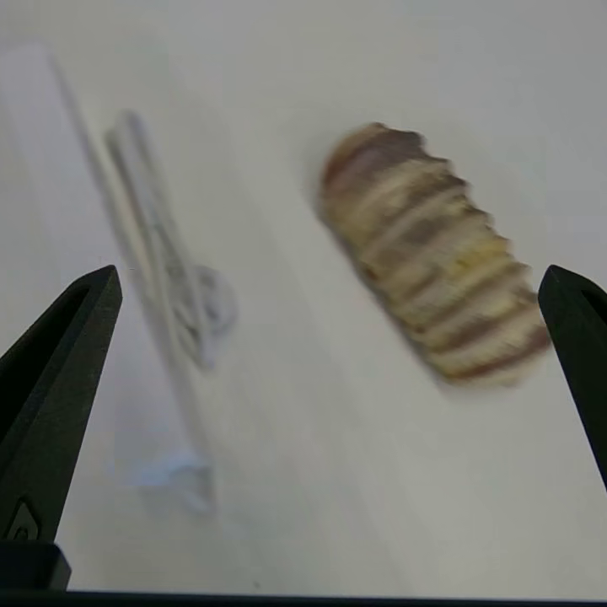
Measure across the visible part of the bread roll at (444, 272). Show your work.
Real size ≈ 15.7 cm
Edge pixels: (344, 137), (520, 376)
Size in pixels = √((520 − 344)² + (376 − 137)²) = 297 px
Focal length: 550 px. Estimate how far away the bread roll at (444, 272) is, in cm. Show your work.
Distance from the camera = focal length × real size / size in pixels = 550 × 15.7 / 297 = 29.1 cm
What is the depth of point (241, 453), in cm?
28.0
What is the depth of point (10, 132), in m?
0.323
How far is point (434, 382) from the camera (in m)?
0.306
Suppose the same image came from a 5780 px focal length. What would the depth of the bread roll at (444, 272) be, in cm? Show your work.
Distance from the camera = focal length × real size / size in pixels = 5780 × 15.7 / 297 = 305.5 cm
